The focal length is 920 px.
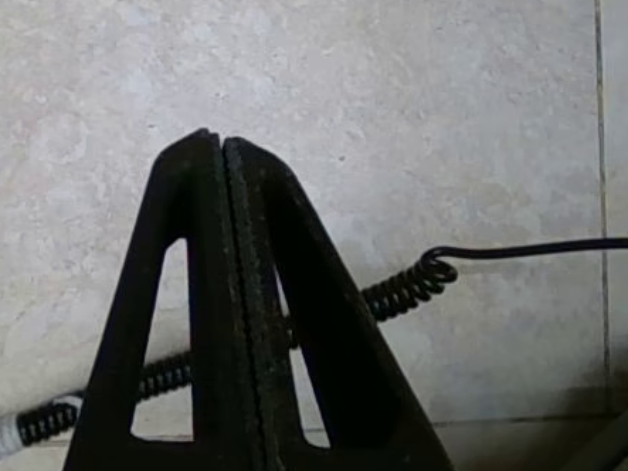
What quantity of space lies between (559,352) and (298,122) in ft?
0.733

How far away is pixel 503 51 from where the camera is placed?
0.614m

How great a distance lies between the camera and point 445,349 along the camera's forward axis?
0.620 metres

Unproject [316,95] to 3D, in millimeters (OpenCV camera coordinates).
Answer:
(-1, -88, 592)

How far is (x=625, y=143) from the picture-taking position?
2.080 ft

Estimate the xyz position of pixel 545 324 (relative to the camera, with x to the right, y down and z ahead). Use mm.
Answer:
(142, 56, 632)

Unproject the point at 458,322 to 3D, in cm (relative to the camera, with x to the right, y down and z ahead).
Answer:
(8.8, 5.5, 62.1)

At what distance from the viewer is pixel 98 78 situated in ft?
1.851

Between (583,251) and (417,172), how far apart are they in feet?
0.390

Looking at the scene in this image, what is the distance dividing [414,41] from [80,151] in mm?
222

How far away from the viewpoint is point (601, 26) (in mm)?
625

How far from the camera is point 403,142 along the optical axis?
0.605m

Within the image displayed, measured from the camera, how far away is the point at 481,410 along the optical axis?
62.8 centimetres

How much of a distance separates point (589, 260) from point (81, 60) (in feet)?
1.139

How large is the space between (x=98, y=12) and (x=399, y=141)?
8.11 inches

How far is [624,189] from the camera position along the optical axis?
2.086 feet

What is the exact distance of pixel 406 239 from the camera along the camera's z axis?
610 millimetres
